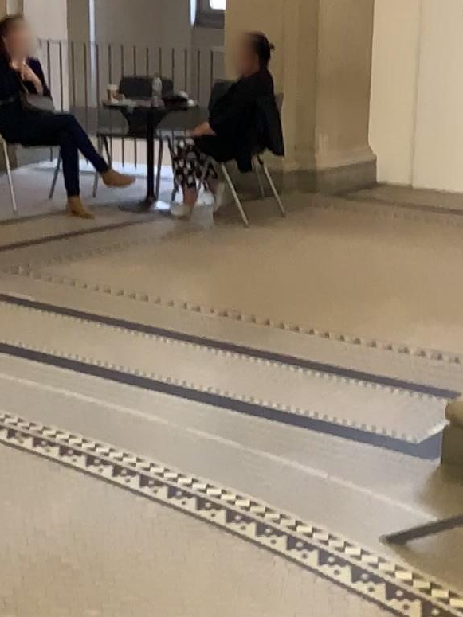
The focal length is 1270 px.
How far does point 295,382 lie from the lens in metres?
4.84

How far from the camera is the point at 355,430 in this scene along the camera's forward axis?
4344mm

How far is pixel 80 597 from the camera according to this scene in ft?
10.4

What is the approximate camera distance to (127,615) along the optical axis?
307 cm

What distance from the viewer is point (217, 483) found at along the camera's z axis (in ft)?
12.7
